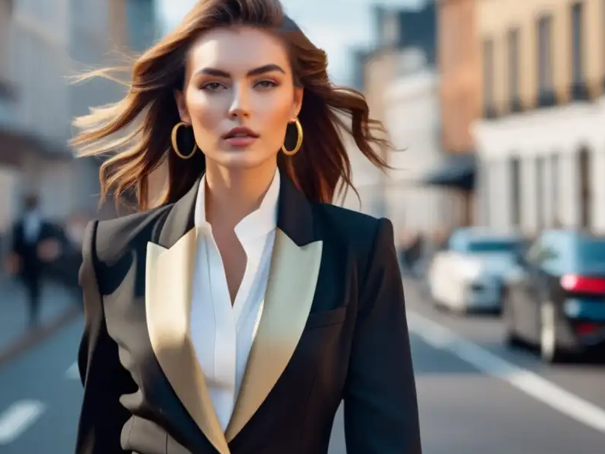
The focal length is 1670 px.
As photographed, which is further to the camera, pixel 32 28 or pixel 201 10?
pixel 32 28

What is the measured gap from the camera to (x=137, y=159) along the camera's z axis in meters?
3.29

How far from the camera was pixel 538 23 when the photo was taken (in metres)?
51.1

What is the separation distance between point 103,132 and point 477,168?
182ft

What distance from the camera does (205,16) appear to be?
2.99 meters

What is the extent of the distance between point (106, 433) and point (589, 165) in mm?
43328

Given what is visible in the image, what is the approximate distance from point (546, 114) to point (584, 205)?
14.7ft

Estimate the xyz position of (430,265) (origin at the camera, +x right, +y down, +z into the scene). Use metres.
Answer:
(2.44, 0.73, 31.76)

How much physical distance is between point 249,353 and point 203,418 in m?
0.14

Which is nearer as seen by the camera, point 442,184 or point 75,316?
point 75,316

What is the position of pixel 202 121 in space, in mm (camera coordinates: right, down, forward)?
(-179, -190, 3006)

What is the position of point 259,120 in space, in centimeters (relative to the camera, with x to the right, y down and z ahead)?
(-8, -19, 298)

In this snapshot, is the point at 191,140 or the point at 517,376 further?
the point at 517,376

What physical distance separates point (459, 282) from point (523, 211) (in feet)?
81.8

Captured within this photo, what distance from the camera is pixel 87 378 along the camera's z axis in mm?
3012

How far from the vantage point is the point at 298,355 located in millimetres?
2849

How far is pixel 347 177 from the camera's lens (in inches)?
131

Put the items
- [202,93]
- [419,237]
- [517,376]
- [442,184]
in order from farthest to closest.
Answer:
[442,184], [419,237], [517,376], [202,93]

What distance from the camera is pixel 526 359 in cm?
1778

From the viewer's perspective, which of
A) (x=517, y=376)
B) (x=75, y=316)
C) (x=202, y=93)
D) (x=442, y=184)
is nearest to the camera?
(x=202, y=93)

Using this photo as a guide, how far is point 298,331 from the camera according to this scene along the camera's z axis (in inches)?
112

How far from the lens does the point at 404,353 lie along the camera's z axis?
9.69ft

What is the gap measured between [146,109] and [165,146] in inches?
3.2
